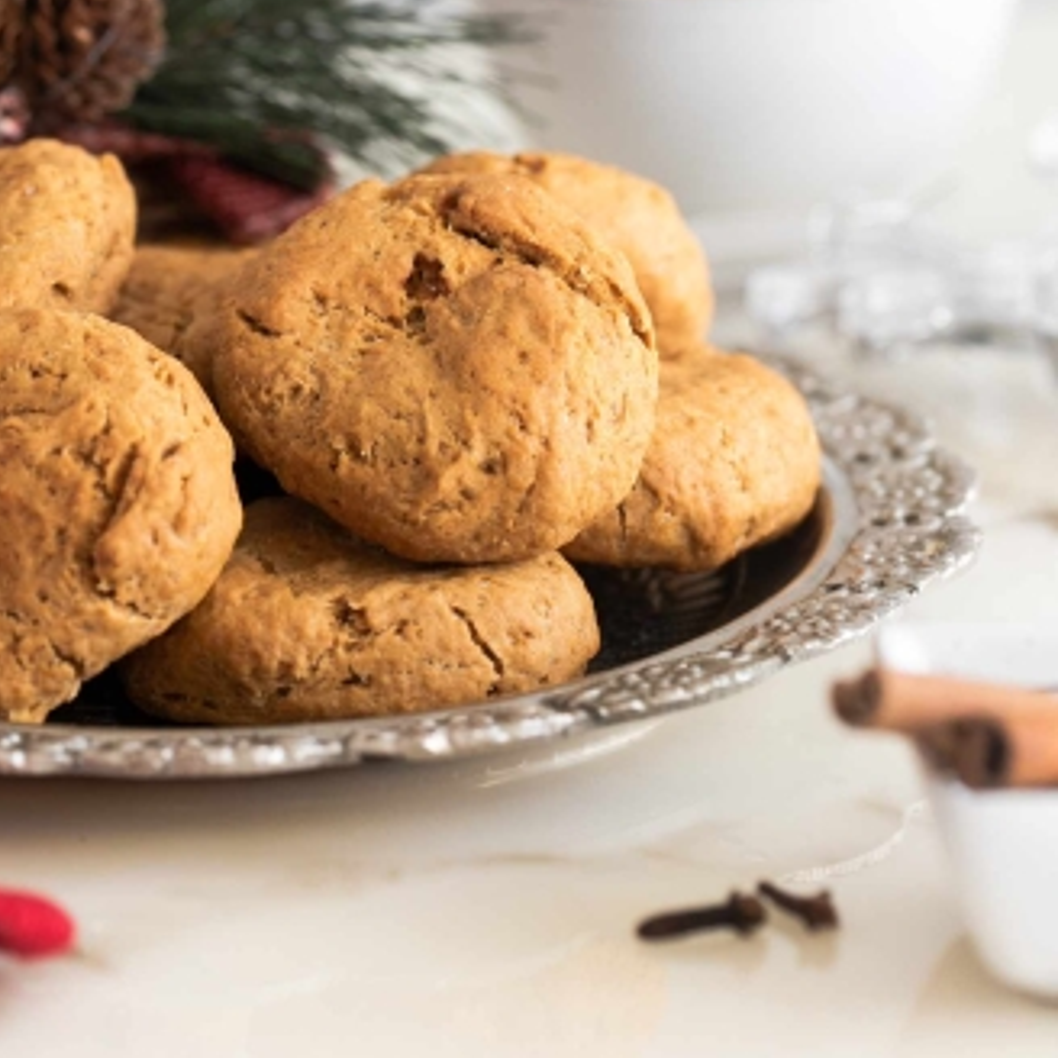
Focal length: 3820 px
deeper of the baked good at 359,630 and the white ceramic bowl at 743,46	the white ceramic bowl
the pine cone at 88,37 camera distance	30.4 inches
